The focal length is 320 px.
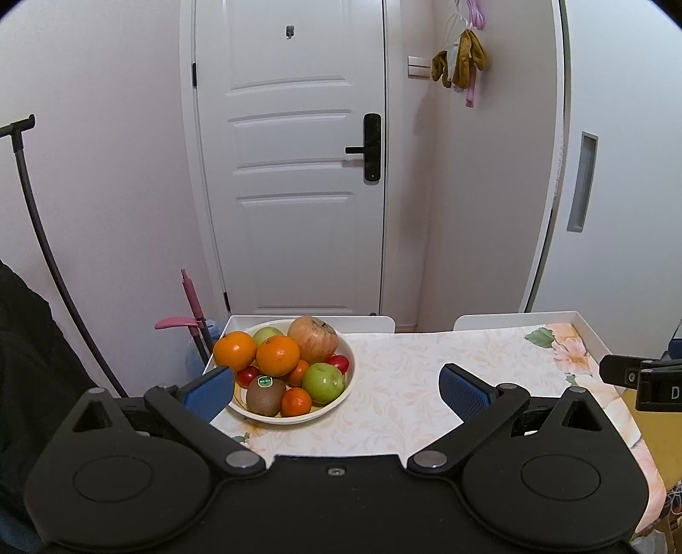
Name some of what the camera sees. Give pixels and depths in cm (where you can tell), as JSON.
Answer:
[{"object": "pale green fruit", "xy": [266, 334]}, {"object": "kiwi", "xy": [264, 396], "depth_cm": 36.6}, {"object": "cream bowl", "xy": [341, 394], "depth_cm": 37.9}, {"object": "large reddish apple", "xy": [313, 339], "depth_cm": 42.2}, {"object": "black handle", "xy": [369, 148], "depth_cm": 114.4}, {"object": "green apple", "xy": [322, 382], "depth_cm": 37.6}]

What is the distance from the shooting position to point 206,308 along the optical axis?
142.5 cm

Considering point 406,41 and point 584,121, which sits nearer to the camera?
point 584,121

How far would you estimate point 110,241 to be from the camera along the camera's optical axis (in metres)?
0.732

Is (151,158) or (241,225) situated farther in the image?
(241,225)

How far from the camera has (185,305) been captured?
48.16 inches

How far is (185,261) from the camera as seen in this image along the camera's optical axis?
47.80 inches

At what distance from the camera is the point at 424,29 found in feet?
2.890

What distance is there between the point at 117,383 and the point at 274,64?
118.8cm

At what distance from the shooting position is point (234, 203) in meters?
1.286

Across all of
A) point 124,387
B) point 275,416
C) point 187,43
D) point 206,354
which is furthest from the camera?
point 187,43

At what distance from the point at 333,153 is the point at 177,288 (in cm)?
82.0

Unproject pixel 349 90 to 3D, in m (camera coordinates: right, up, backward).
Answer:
(0.048, 0.786, -1.036)

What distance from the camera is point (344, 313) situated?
5.175 feet

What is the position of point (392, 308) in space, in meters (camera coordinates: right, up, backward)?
(0.272, -0.064, -1.556)

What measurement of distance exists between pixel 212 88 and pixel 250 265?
82.4 centimetres

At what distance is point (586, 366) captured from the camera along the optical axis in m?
0.421

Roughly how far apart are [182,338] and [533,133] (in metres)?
1.329
